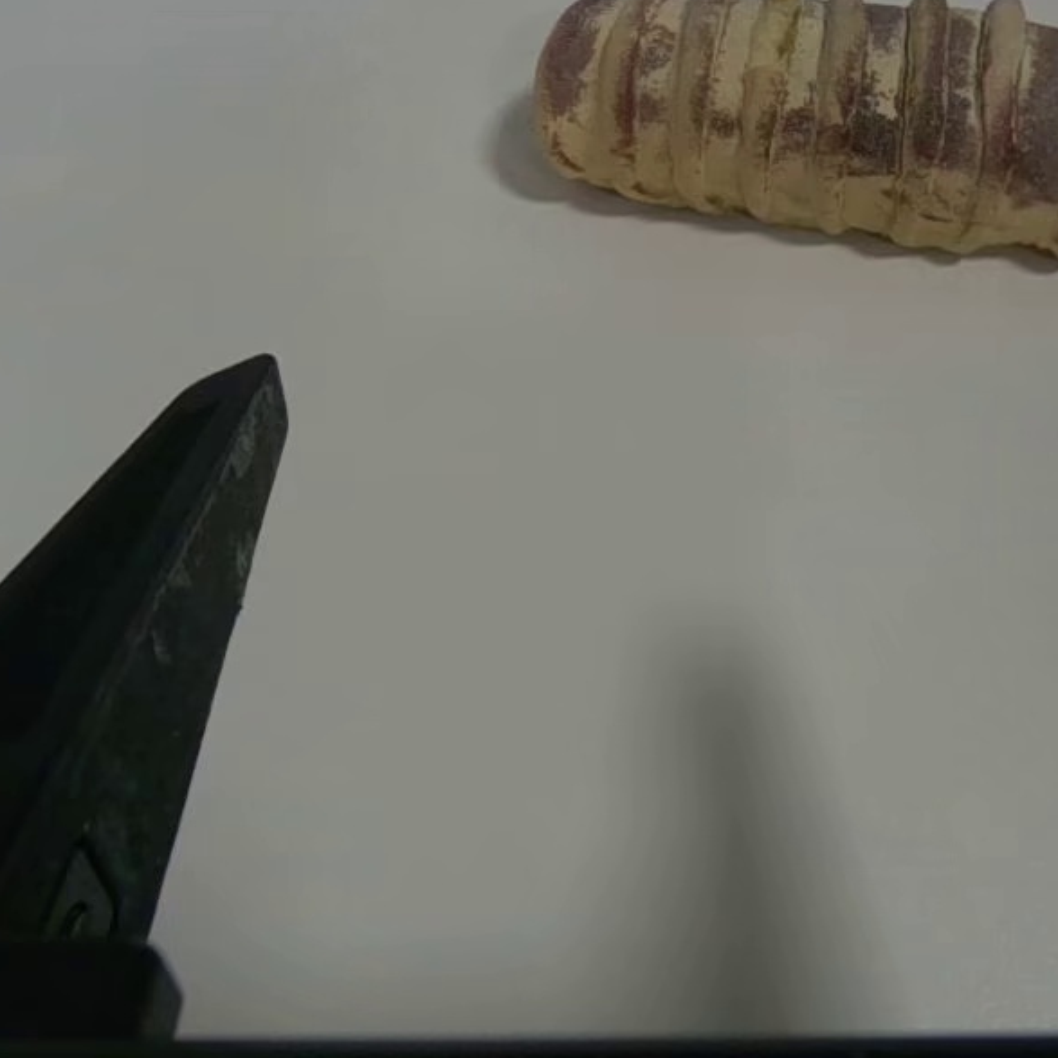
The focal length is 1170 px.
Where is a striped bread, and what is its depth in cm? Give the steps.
Pixel: (858, 118)
Opposite edges: (850, 233), (869, 1)
Size in the image = sqrt((869 - 850)^2 + (233 - 1)^2) = 233 px
Physical size ≈ 5.2 cm
Distance = focal length * physical size / size in the image = 1170 * 5.2 / 233 = 26.1 cm
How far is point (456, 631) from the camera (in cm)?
20.2
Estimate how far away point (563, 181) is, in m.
0.29
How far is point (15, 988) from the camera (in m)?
0.06
